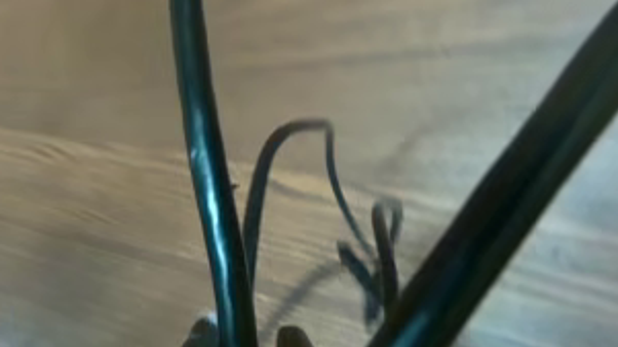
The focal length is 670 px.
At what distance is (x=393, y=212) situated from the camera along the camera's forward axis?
0.410 meters

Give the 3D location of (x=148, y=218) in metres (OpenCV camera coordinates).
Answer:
(-0.118, 0.033, 0.489)

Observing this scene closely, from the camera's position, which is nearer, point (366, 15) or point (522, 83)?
point (522, 83)

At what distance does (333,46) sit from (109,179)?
8.09 inches

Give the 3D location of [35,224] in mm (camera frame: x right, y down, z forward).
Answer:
(-224, 42, 539)

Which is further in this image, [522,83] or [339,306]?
[339,306]

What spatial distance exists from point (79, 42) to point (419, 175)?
302mm

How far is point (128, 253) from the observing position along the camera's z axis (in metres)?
0.496

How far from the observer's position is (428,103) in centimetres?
40.2

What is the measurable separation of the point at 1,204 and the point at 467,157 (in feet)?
1.293

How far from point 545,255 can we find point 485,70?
0.353 ft

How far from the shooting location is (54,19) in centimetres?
54.0

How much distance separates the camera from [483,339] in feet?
1.266

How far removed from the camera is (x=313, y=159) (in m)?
0.434

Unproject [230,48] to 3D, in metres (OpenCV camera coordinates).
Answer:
(-0.055, -0.089, 0.463)

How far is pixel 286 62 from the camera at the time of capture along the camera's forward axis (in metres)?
0.444

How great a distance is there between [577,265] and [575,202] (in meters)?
0.033

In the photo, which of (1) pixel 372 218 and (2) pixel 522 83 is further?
(1) pixel 372 218

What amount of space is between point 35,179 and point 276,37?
245 millimetres

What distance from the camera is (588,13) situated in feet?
1.198

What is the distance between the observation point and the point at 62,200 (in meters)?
0.528
